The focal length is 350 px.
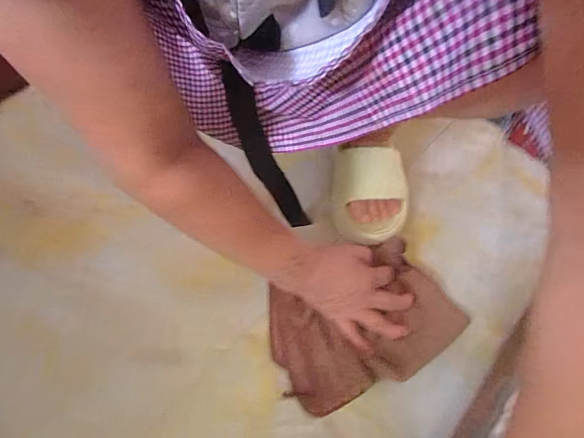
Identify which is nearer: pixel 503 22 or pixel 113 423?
pixel 503 22

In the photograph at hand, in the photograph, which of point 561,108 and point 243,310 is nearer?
point 561,108

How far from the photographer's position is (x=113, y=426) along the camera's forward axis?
38.0cm

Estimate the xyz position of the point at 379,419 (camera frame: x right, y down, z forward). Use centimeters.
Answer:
(9.8, 22.6, 39.5)

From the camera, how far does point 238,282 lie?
0.470m

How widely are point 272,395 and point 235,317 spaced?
103 mm

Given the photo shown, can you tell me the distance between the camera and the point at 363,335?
1.362ft

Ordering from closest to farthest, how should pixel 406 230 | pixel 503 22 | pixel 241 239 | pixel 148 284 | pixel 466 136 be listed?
pixel 503 22
pixel 241 239
pixel 148 284
pixel 406 230
pixel 466 136

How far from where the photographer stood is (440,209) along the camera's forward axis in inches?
21.12

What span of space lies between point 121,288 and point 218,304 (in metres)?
0.129

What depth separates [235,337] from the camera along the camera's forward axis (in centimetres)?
44.1

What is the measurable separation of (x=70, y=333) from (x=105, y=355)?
2.36 inches

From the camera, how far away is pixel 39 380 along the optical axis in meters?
0.409

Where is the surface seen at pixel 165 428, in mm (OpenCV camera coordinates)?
(-139, 230, 385)

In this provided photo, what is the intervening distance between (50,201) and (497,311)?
0.661 meters

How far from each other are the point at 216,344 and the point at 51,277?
252 millimetres

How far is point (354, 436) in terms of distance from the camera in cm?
38.9

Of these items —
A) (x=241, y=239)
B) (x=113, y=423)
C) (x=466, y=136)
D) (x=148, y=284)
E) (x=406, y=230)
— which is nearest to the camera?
(x=241, y=239)

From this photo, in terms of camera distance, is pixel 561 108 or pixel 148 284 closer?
pixel 561 108

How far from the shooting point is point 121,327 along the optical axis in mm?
434

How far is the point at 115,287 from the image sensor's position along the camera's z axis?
461mm

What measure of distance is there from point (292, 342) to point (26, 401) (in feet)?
1.003

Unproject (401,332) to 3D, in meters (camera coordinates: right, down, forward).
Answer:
(0.133, 0.138, 0.424)
